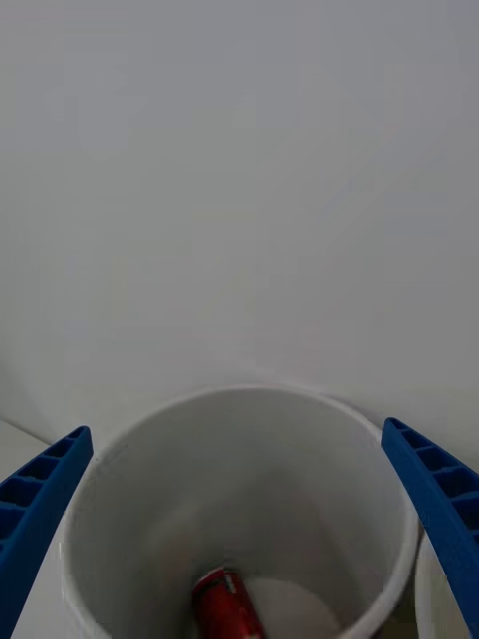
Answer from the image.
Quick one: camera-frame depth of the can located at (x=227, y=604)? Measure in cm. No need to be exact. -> The distance from the camera to the can located at (x=227, y=604) is 35cm.
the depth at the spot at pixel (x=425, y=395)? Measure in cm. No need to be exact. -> The spot at pixel (x=425, y=395) appears at a camera distance of 26cm.
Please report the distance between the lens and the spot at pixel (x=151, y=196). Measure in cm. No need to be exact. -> Looking through the camera, the spot at pixel (x=151, y=196) is about 32cm away.
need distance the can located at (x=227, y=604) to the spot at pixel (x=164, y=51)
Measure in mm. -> The distance separating the can located at (x=227, y=604) and the spot at pixel (x=164, y=51) is roughly 450mm.
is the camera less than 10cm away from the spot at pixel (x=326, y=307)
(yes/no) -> No
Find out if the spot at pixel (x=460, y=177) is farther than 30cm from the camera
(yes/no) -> No
